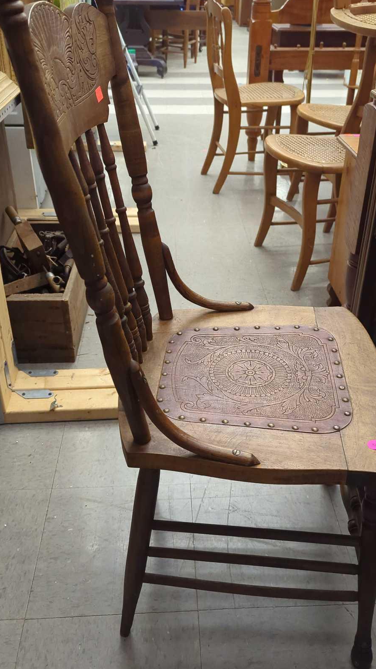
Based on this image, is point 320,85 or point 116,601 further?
point 320,85

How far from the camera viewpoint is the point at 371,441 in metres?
0.98

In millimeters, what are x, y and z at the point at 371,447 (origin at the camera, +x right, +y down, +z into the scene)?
(294, 182, 962)

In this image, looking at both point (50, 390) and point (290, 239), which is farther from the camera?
point (290, 239)

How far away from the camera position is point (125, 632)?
1223 mm

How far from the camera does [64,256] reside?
231 centimetres

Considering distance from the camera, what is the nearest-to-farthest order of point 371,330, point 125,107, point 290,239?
point 125,107 → point 371,330 → point 290,239

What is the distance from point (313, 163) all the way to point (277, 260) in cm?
61

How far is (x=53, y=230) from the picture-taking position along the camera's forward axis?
2.47 metres

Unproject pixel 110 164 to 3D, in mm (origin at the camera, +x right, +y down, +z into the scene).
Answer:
(-140, -308, 1107)

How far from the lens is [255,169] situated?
3.97m

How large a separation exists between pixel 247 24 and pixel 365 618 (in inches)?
393

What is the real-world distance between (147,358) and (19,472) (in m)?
0.67

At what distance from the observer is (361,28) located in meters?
1.73

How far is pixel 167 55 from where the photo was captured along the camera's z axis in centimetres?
775

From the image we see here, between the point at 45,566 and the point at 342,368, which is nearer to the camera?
the point at 342,368

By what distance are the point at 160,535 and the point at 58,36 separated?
3.62 feet

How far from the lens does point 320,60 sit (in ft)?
13.0

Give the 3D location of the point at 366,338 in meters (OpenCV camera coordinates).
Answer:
(0.37, 0.01, 1.24)

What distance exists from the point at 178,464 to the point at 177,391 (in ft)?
0.62

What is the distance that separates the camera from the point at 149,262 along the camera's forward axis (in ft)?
4.09

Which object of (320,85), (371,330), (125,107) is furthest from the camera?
(320,85)

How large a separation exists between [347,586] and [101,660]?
1.80ft
